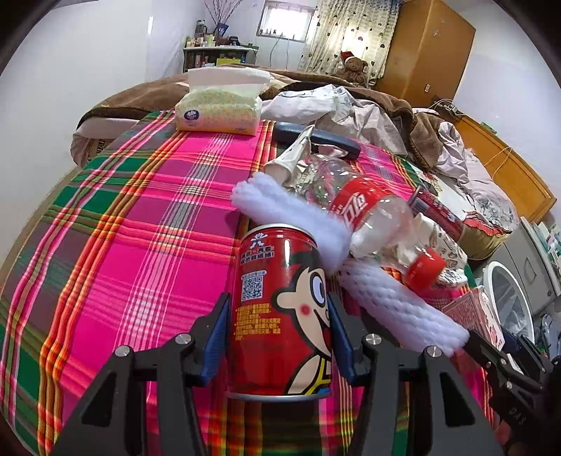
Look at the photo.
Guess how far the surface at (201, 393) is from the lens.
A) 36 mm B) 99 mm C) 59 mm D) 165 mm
B
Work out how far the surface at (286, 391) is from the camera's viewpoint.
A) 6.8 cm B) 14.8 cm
A
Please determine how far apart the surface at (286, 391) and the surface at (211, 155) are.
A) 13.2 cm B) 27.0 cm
B
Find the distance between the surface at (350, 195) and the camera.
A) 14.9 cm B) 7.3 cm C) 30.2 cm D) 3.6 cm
A
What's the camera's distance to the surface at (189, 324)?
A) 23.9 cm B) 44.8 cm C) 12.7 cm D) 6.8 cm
C
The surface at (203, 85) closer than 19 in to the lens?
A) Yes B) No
A
